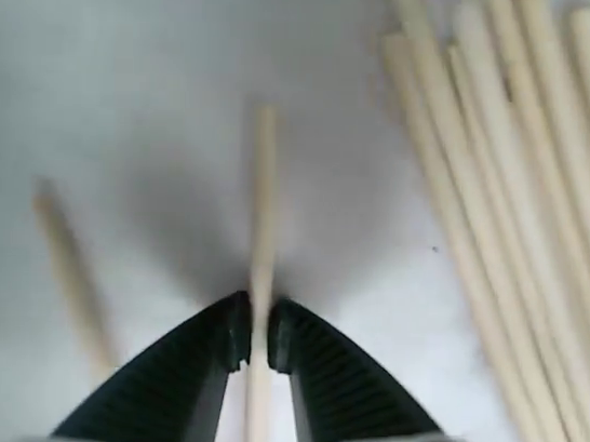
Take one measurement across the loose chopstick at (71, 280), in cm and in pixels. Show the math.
Real size ≈ 1.1 cm
Edges: (59, 285), (92, 274)
Size in the image = √((92 - 59)² + (285 - 274)²) = 35 px
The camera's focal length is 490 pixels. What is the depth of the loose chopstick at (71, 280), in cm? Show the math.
Depth = focal length · real size / size in the image = 490 · 1.1 / 35 = 15.4 cm
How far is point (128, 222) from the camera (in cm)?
14.2
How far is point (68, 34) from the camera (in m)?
0.124
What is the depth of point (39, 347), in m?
0.157
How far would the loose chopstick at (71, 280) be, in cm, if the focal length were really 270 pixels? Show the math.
Depth = focal length · real size / size in the image = 270 · 1.1 / 35 = 8.5 cm
